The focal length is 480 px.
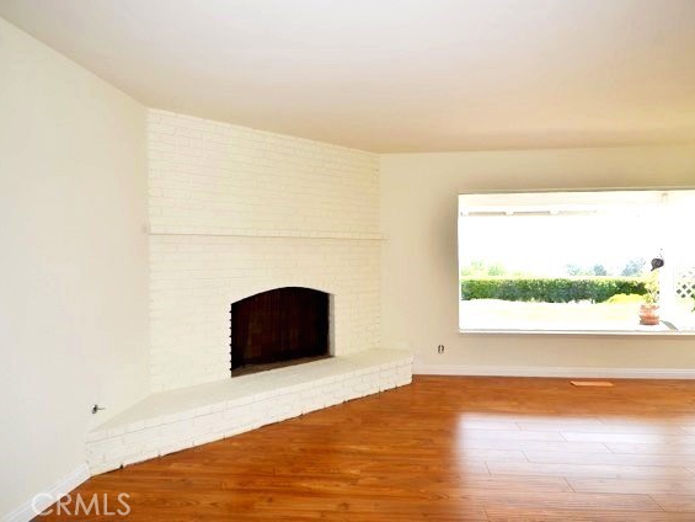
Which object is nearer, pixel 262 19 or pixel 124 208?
pixel 262 19

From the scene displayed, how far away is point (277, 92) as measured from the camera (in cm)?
341

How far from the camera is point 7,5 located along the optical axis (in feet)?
7.23

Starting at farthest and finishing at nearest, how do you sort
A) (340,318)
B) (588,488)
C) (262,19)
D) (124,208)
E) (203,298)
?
(340,318) > (203,298) > (124,208) > (588,488) > (262,19)

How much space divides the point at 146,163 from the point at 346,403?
2714mm

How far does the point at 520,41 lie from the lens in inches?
101

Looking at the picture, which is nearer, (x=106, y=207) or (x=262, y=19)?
(x=262, y=19)

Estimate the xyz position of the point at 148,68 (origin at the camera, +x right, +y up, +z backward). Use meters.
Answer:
(-1.23, 1.19, -2.98)

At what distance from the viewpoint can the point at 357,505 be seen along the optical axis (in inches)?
103

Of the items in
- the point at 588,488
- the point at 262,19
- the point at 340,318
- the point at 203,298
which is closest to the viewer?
the point at 262,19

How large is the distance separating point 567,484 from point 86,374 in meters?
3.00

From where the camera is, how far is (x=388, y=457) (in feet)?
10.7

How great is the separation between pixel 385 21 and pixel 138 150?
88.4 inches

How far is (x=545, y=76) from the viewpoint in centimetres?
308

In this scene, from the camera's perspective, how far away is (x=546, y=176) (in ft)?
17.4

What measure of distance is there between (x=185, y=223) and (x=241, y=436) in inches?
69.1

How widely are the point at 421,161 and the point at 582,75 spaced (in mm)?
2496

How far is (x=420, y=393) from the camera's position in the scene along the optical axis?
187 inches

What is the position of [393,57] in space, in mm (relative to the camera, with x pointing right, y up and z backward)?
(262, 1172, -2768)

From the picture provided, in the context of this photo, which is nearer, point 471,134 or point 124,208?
point 124,208

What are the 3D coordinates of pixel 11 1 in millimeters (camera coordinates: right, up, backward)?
(-1507, 1162, -2170)

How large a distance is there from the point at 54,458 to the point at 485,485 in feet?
8.10

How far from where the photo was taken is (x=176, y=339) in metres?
3.96
